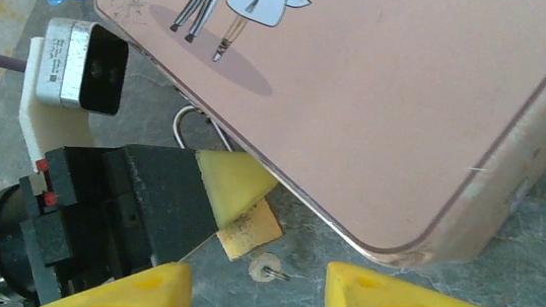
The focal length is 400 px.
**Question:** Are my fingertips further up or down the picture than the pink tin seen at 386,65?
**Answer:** Down.

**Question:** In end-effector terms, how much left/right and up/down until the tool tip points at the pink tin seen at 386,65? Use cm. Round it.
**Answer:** 4 cm right, 4 cm up.

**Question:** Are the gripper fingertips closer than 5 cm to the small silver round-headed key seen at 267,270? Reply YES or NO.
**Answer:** NO.

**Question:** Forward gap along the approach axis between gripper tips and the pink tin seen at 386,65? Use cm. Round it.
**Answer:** ~5 cm.

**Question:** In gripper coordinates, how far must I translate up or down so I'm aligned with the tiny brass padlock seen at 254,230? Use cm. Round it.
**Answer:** 5 cm down.

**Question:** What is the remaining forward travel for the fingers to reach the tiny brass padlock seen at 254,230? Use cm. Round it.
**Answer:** ~8 cm.

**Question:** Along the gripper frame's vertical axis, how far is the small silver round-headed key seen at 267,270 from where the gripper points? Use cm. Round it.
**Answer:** 9 cm down.

